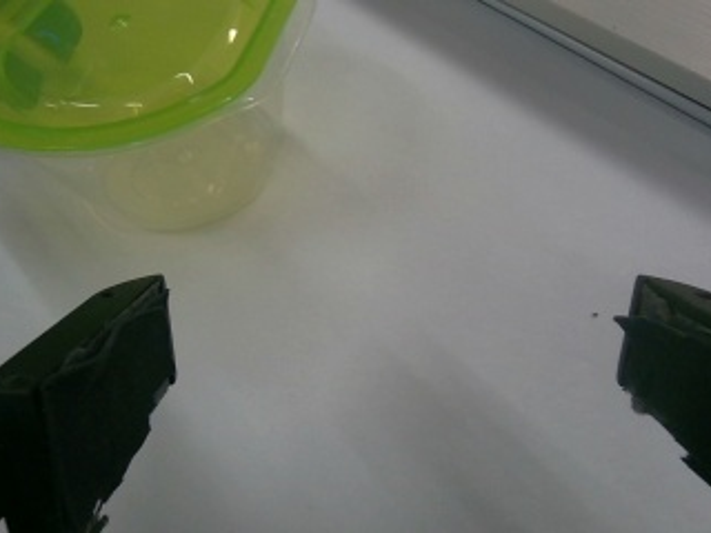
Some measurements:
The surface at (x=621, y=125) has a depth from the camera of 18.8 centimeters.
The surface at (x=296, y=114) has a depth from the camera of 20.0 centimeters.
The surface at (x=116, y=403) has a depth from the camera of 7.1 centimeters.
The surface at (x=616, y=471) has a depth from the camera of 13.0 centimeters.
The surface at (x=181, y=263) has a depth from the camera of 16.8 centimeters.
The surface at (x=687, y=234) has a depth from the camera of 16.3 centimeters.
